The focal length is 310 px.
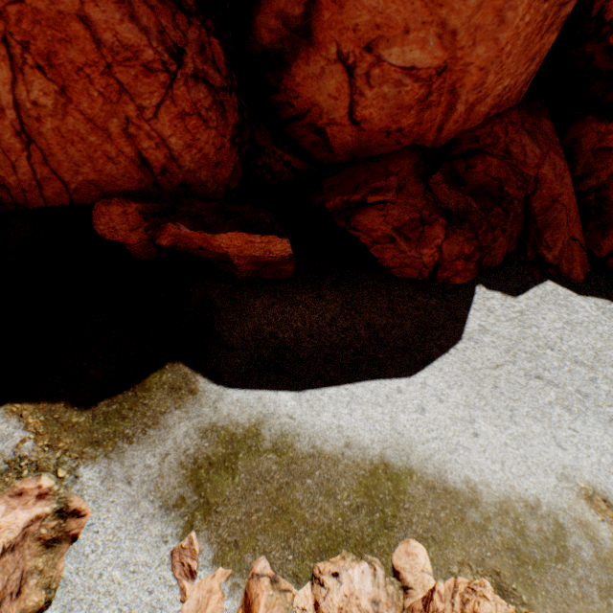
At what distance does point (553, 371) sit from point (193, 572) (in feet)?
38.7

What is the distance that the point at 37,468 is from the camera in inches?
269

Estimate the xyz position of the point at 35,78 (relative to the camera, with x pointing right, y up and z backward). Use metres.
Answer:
(-8.04, 6.79, -9.11)

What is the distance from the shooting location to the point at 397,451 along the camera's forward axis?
7.79 m

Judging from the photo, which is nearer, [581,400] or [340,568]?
[340,568]

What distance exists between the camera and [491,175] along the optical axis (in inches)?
479

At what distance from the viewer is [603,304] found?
13094 millimetres

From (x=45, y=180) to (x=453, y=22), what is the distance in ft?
50.2

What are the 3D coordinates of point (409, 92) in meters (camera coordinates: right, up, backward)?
(4.08, 8.48, -12.15)

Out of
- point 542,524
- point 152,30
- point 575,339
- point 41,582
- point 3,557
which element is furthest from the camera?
point 575,339

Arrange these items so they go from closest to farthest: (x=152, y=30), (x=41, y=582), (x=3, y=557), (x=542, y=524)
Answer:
(x=3, y=557) → (x=41, y=582) → (x=542, y=524) → (x=152, y=30)

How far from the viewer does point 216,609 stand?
5.89m

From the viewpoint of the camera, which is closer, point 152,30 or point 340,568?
point 340,568

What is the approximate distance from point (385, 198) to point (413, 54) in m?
5.57

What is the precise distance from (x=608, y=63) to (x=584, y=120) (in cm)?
218

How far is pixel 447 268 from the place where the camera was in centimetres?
1136

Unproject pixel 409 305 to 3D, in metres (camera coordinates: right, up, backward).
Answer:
(3.66, 0.05, -10.89)

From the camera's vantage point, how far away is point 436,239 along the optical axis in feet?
37.1

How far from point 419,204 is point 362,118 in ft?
15.5

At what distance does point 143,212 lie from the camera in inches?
359

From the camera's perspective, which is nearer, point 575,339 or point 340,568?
point 340,568

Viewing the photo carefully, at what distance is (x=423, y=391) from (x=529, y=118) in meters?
13.4

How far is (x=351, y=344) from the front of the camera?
32.6 ft
